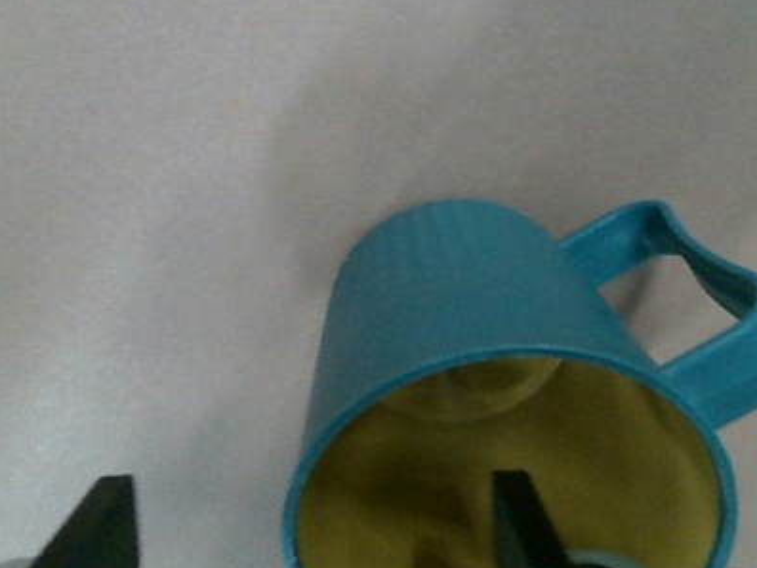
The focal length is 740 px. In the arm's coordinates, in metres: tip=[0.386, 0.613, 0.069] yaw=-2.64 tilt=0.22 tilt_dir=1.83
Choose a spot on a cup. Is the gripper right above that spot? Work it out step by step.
Cup: pixel (477, 355)
Where the gripper would land: (316, 492)
Error right in the picture ≈ 0.030 m
Error up in the picture ≈ 0.051 m
Picture right, in the arm's axes = (cos(yaw), sin(yaw)) = (cos(-2.64), sin(-2.64)) = (-0.877, -0.481)
Picture up, in the arm's axes = (-sin(yaw), cos(yaw)) = (0.481, -0.877)
Move = error right × picture right + error up × picture up = 0.030 × (-0.877, -0.481) + 0.051 × (0.481, -0.877) = (-0.002, -0.059) m
New position = tip + move = (0.386, 0.613) + (-0.002, -0.059) = (0.384, 0.554) m
Length of the move = √((-0.002)² + (-0.059)²) = 0.059 m
Lined up (within 0.02 m)? 0.059 ≥ 0.02, so no
